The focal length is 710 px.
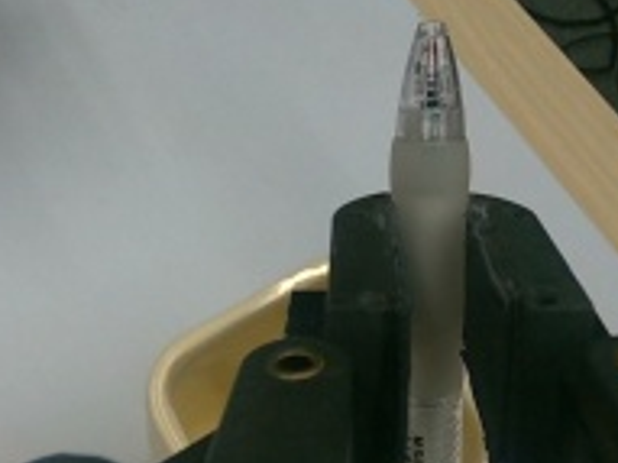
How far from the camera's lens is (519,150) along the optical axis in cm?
40.5

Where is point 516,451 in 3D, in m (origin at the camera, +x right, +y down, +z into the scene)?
(0.024, 0.025, 0.079)

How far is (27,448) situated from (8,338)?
0.048 meters

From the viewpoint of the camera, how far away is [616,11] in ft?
5.243

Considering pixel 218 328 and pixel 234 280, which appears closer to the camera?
pixel 218 328

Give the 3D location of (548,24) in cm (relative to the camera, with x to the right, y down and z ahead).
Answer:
(54.1, -46.8, 153.6)

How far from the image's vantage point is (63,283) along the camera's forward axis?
0.321 meters

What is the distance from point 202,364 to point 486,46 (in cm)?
34.4

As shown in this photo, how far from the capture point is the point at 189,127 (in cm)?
37.4

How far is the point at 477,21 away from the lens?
1.575 ft

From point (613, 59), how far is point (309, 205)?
1390 millimetres

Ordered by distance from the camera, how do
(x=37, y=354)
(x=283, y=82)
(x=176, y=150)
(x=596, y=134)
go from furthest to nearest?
(x=596, y=134)
(x=283, y=82)
(x=176, y=150)
(x=37, y=354)

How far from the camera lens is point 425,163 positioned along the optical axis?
92 mm

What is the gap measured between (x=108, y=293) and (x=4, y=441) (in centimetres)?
7.2

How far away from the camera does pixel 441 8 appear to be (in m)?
0.478

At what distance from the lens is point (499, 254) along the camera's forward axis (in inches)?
3.40

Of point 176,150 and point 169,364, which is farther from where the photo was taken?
point 176,150

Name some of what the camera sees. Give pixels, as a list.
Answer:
- clear pen [428, 195]
